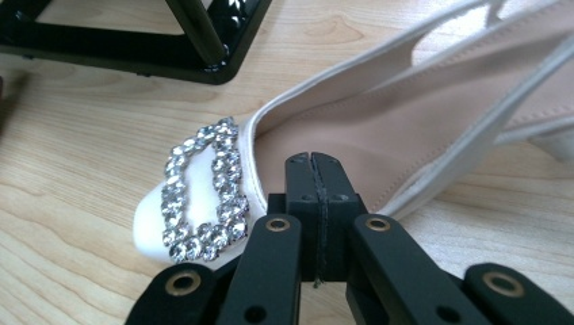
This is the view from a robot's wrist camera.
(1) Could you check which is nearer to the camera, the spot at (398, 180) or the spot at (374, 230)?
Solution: the spot at (374, 230)
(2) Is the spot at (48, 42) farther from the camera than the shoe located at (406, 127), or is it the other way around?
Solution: the spot at (48, 42)
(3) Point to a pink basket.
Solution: I can't spot any pink basket.
